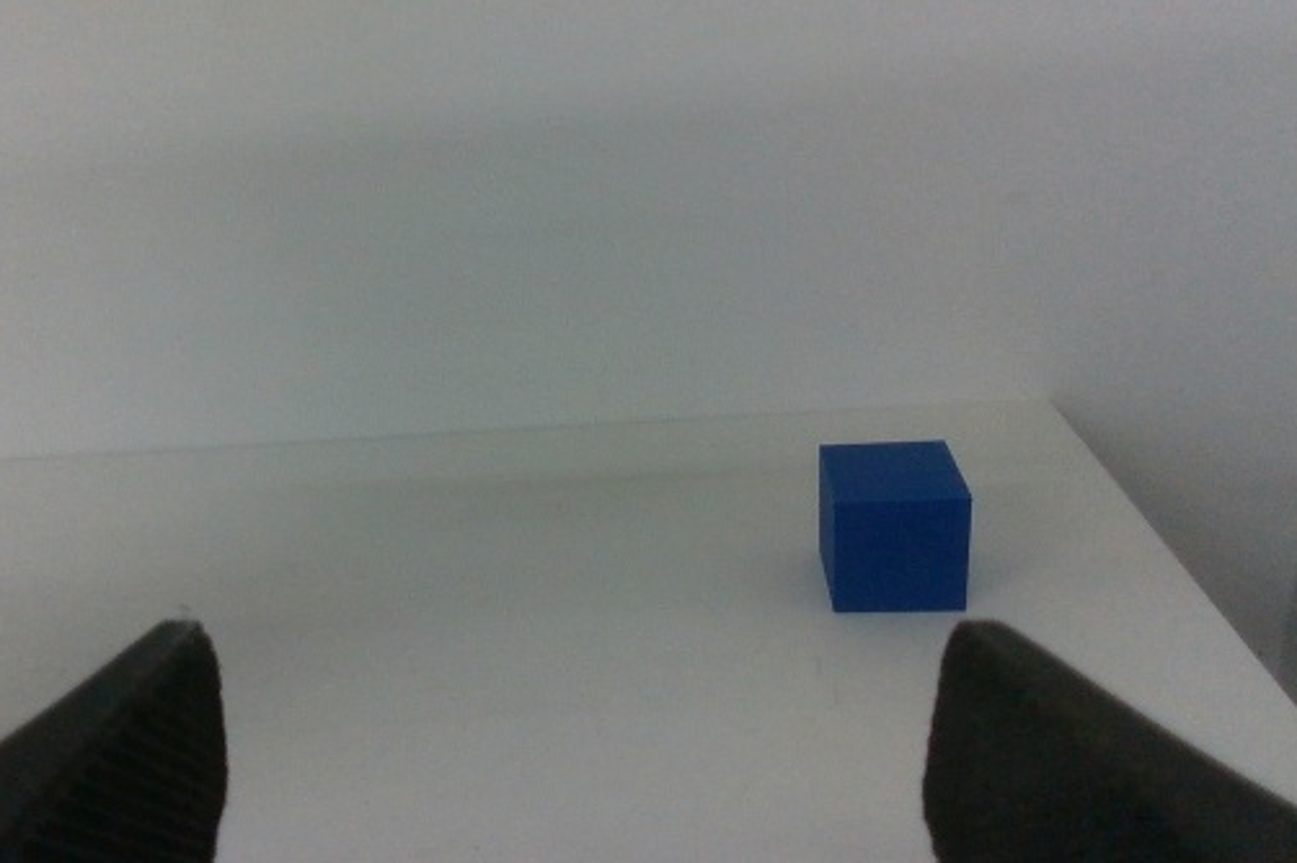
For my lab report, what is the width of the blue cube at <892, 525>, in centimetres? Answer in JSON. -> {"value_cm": 5.5}
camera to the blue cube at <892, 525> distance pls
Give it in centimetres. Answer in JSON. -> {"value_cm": 44.6}
